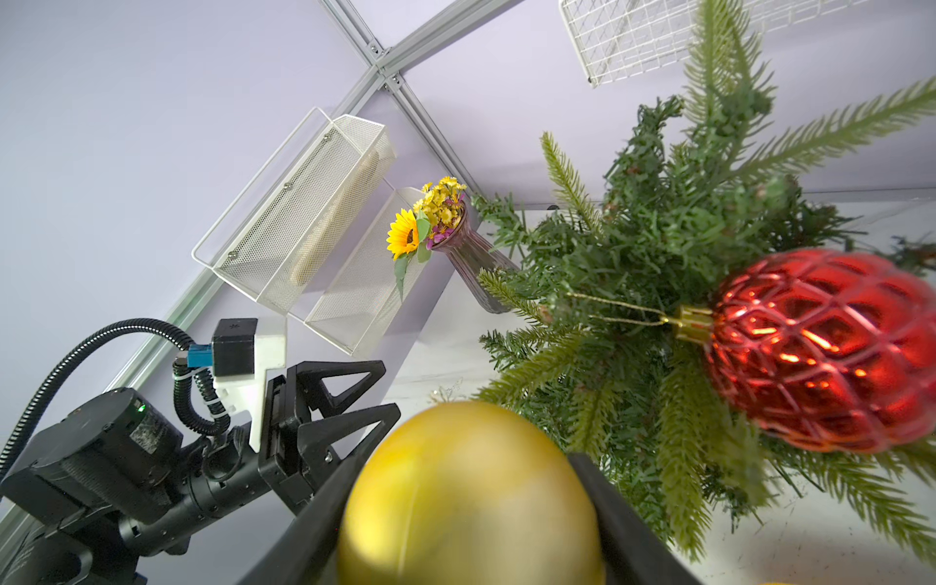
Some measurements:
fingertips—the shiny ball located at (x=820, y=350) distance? 9.8 cm
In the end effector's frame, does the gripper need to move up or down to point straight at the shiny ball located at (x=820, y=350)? up
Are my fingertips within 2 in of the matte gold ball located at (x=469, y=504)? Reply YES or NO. YES
